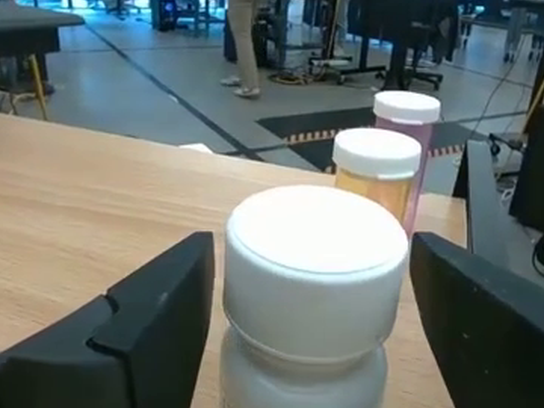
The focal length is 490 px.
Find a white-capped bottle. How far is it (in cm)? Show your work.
Pixel: (313, 299)
Edge pixels: (224, 308), (397, 314)
Apparent size = √((397 − 224)² + (314 − 308)²) = 173 px
True size ≈ 3.0 cm
Depth = focal length × true size / apparent size = 490 × 3.0 / 173 = 8.5 cm
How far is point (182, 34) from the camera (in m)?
6.03
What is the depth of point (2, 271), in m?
0.18
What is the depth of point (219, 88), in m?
4.15
